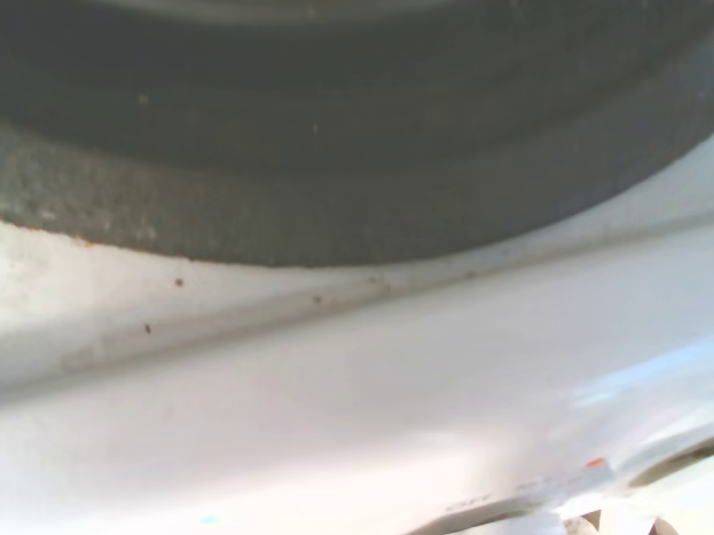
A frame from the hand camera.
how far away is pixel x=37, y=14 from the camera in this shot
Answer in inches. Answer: 4.0
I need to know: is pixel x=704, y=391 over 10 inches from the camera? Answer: no
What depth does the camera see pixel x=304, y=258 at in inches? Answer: 4.2
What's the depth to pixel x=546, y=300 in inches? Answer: 4.2
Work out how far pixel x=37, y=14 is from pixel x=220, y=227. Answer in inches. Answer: 1.6
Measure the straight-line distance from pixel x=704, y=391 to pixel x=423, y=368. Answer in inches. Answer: 2.0
